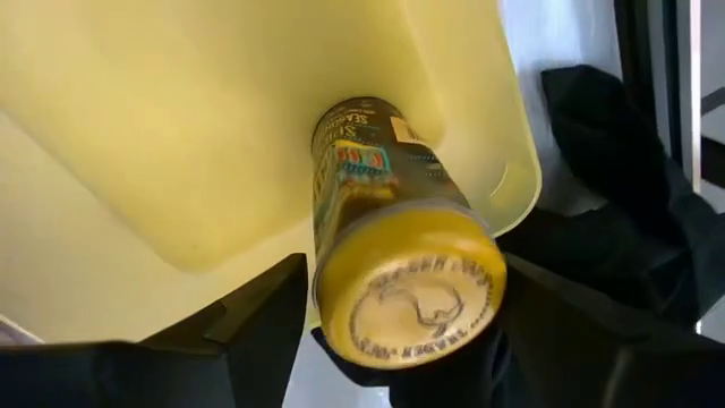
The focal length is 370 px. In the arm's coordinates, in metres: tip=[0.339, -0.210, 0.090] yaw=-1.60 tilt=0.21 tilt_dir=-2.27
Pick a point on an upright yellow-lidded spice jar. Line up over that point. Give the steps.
Upright yellow-lidded spice jar: at (391, 243)
Spot straight below the gripper: (404, 269)
Error right in the picture ~ -0.010 m
Error up in the picture ~ 0.024 m
Picture right, in the arm's axes = (cos(yaw), sin(yaw)) = (cos(-1.60), sin(-1.60)) = (-0.029, -1.000)
Picture up, in the arm's axes = (-sin(yaw), cos(yaw)) = (1.000, -0.029)
Move = error right * picture right + error up * picture up = -0.010 * (-0.029, -1.000) + 0.024 * (1.000, -0.029) = (0.024, 0.009) m
Target = tip + move = (0.339, -0.210) + (0.024, 0.009) = (0.363, -0.201) m
Distance to move = sqrt(0.024**2 + 0.009**2) = 0.026 m
Lined up already (within 0.02 m)? 0.026 >= 0.02, so no
